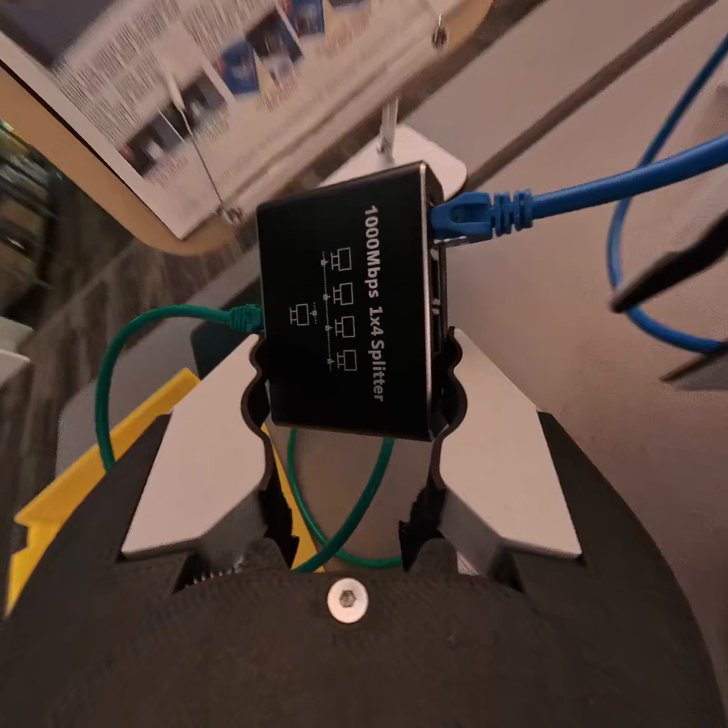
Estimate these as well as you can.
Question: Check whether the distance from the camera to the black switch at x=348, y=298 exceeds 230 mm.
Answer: nope

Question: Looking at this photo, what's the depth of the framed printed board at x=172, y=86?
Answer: 223 mm

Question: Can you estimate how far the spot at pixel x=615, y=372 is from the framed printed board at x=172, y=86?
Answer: 355 mm

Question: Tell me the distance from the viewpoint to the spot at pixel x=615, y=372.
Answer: 238 mm

